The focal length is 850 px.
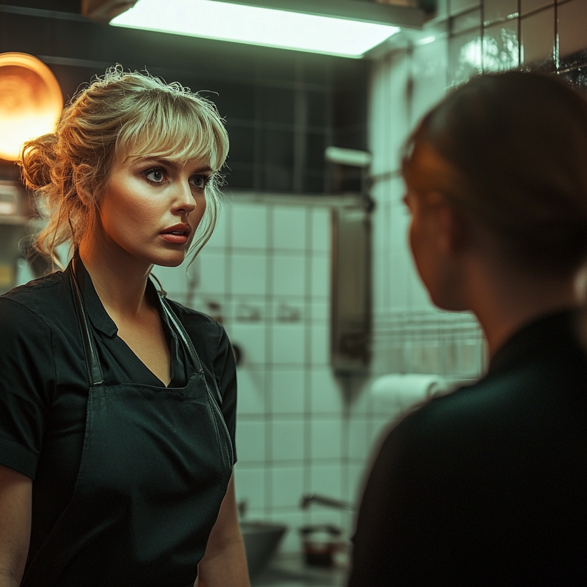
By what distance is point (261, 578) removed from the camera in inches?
117

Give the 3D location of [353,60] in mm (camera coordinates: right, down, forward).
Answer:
(243, -942, 3417)

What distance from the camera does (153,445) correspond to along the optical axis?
45.4 inches

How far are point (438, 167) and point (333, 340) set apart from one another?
8.83 feet

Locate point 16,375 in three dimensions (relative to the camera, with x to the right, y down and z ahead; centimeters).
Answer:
(-35, 10, 106)

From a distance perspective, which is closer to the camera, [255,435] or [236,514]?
[236,514]

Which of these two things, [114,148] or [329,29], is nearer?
[114,148]

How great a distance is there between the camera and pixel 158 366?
1252mm

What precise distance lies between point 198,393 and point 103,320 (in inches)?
7.0

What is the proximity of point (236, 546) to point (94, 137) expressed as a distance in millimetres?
658

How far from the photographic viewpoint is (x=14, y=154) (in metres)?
2.92

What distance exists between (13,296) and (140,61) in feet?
7.24

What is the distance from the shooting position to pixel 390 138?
3.25 metres

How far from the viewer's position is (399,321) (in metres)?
3.12

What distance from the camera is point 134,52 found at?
3131 mm

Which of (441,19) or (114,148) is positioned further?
(441,19)

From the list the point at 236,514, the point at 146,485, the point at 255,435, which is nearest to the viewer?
the point at 146,485

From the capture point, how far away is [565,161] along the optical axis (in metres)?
0.58

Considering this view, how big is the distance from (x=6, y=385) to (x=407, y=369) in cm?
214

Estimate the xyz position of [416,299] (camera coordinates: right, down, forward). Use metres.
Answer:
(0.44, 0.02, 3.04)

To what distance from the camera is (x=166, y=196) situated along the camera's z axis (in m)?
1.24

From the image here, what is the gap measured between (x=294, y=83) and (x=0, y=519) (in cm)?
260

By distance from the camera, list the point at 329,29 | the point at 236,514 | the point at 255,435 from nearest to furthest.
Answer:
the point at 236,514
the point at 329,29
the point at 255,435
